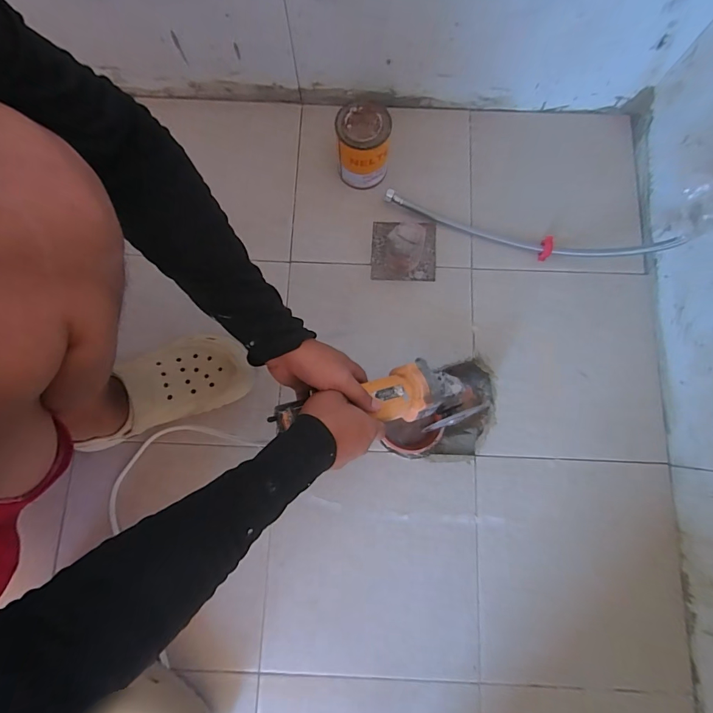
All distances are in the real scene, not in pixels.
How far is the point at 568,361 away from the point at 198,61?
72.6 cm

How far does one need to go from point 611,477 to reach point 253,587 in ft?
1.709

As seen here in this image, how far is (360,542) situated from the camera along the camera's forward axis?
548mm

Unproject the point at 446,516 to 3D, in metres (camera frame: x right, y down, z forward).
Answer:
(0.127, 0.225, 0.549)

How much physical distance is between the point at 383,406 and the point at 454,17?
1.670 feet

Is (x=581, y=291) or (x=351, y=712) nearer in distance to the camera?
(x=351, y=712)

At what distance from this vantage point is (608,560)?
529 millimetres

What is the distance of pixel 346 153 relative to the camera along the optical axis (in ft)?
1.855

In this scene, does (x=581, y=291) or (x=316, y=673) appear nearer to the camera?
(x=316, y=673)

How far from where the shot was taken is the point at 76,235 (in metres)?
0.213

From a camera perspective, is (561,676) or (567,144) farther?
(567,144)

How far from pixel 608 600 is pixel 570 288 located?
43.7 centimetres

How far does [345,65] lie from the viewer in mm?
584

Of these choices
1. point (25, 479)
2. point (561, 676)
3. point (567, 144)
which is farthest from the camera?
point (567, 144)

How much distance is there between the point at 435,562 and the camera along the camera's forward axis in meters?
0.534

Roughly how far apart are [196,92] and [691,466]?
36.33 inches

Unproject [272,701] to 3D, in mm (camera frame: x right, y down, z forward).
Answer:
(-109, 448, 506)

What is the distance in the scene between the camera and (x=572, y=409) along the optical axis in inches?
22.79

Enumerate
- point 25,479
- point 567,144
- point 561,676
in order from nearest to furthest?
1. point 25,479
2. point 561,676
3. point 567,144

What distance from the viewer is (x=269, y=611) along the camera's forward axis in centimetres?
52.9

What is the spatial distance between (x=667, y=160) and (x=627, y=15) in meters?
0.193

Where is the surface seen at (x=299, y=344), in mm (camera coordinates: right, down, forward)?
(-61, -13, 416)

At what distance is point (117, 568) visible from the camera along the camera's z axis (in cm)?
29.3
